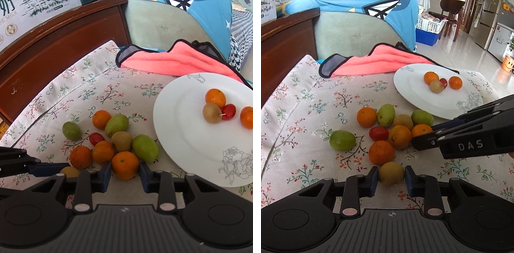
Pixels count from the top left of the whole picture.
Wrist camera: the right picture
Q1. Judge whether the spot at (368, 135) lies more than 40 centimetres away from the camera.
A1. No.

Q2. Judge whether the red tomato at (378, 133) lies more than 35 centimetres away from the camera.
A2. No.

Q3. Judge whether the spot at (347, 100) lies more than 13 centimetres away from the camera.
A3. Yes.

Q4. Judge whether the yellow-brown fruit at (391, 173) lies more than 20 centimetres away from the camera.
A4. No.

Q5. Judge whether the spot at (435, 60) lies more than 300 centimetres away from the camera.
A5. No.

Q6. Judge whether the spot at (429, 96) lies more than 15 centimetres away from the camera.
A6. Yes.

